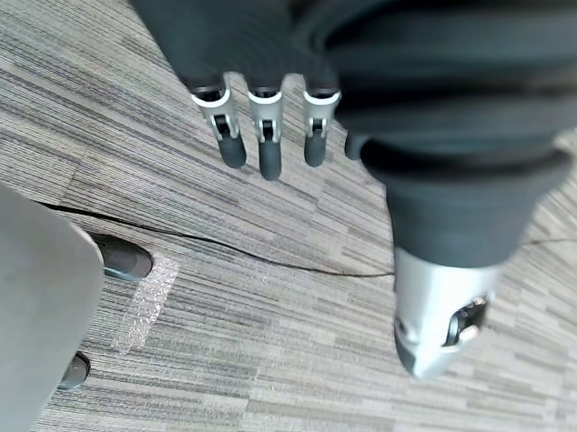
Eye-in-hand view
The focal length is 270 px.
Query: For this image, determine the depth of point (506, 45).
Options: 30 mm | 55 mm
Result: 55 mm
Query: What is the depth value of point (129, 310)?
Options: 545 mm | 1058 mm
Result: 545 mm
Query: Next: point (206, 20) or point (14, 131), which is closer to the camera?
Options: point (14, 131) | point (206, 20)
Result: point (206, 20)
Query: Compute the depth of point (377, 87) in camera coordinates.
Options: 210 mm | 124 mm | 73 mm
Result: 73 mm
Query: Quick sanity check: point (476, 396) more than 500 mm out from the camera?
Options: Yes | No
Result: Yes
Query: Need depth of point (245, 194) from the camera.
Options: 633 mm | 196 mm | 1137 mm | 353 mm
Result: 633 mm
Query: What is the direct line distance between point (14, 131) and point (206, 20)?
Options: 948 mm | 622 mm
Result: 622 mm
